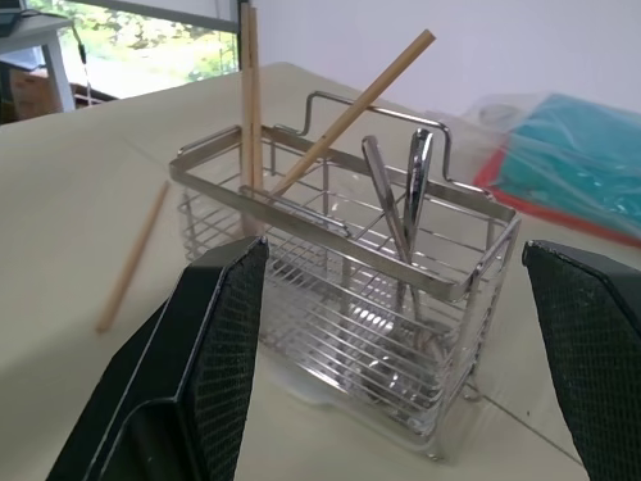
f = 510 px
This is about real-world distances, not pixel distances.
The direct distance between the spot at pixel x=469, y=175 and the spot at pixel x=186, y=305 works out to 57 cm.
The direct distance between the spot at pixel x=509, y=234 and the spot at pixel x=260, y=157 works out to 17 cm.
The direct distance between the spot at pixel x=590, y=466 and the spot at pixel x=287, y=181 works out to 26 cm.
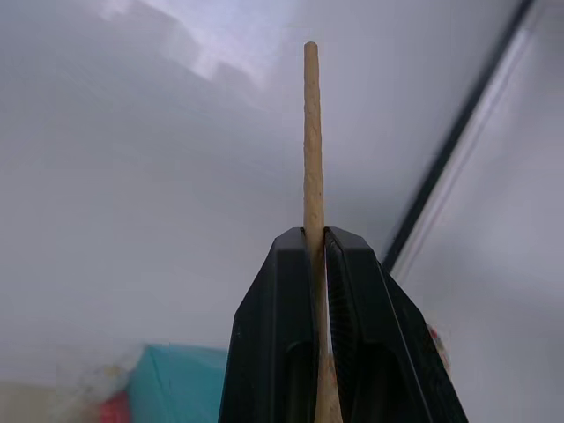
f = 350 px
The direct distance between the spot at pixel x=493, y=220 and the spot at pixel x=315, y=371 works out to 89 cm.
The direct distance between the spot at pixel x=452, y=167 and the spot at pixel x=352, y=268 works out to 79 cm.
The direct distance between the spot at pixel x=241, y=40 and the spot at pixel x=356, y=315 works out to 54 cm.
